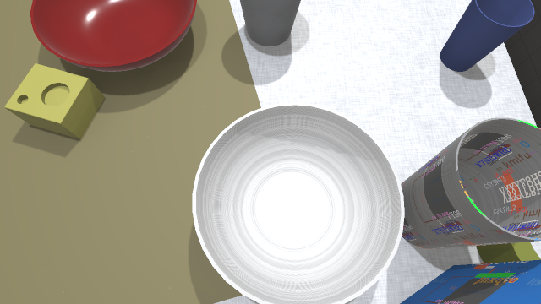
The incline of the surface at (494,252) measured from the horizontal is 90 degrees.
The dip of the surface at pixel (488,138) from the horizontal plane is 88 degrees.
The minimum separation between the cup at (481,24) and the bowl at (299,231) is 18 centimetres.
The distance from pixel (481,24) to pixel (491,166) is 16 centimetres.
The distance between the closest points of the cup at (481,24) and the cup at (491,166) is 15 centimetres.
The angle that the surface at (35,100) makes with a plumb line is 90 degrees.
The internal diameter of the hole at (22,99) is 1 centimetre.
